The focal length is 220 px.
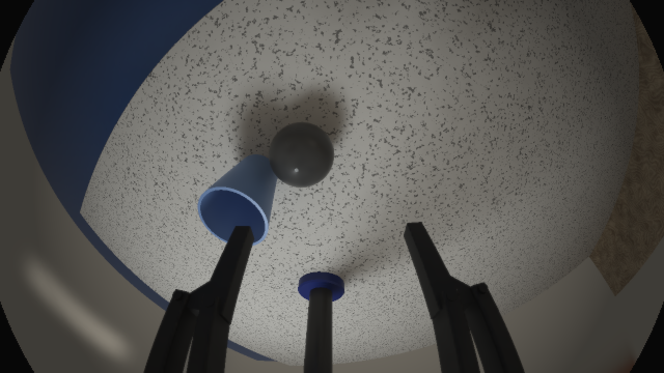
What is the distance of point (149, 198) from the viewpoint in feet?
0.967

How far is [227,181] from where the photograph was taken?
180 millimetres

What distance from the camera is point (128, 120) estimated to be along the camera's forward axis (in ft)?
0.716

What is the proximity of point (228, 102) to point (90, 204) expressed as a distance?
21.15 inches

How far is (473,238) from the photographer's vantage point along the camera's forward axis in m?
0.335

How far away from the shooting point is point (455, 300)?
6.1cm

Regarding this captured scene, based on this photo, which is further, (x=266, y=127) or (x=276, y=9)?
(x=266, y=127)

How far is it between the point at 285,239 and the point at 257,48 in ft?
0.886

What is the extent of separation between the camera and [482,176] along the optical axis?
26.6cm

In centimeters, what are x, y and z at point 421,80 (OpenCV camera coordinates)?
(9.7, -11.5, 20.4)

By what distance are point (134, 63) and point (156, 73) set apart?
141.8cm

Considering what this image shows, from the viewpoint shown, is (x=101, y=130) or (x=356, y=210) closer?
(x=356, y=210)

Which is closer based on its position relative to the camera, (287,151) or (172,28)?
(287,151)

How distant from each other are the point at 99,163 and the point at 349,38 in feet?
1.625

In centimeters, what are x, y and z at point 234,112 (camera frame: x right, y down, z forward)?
(-11.2, -8.6, 22.5)

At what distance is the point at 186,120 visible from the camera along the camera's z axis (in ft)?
0.745

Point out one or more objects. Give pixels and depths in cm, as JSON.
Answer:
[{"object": "cup", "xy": [237, 207], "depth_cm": 24.1}, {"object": "ball", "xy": [301, 154], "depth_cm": 18.6}]

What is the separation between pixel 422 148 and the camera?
24.7 cm
